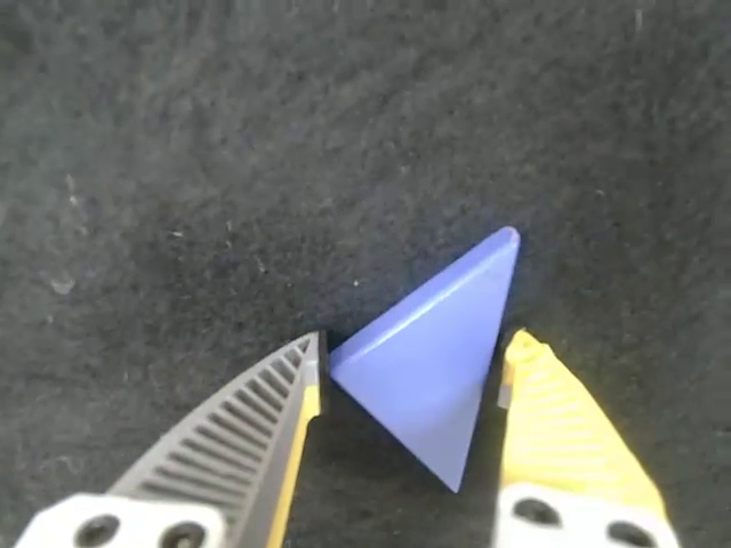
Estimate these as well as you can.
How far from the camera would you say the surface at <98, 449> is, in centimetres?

Estimated at 11.9 cm.

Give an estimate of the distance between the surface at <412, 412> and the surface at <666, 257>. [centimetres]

It comes to 6.3 cm.

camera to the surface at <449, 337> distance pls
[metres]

The depth is 0.110 m.

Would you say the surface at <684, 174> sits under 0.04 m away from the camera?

no

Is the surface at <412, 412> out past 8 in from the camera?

no

